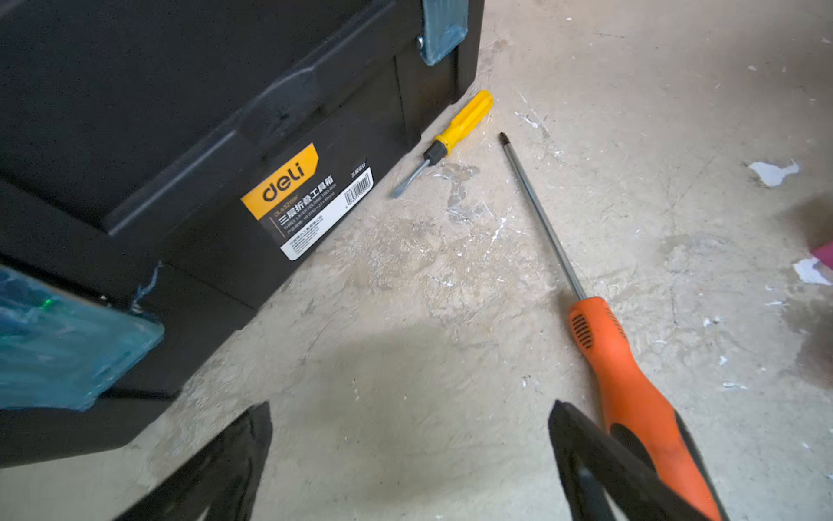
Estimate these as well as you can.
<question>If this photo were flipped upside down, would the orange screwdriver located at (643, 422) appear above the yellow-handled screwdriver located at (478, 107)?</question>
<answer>Yes.</answer>
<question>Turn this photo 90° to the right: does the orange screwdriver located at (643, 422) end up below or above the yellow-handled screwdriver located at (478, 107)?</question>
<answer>Below.</answer>
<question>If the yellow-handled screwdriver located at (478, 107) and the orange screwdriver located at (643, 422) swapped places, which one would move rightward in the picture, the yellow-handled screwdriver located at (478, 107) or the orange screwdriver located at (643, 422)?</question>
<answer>The yellow-handled screwdriver.</answer>
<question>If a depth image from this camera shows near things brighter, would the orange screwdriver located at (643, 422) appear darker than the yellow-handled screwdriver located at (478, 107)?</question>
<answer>No.</answer>
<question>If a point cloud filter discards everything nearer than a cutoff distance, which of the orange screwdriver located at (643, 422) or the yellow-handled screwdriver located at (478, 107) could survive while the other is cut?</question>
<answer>The yellow-handled screwdriver.</answer>
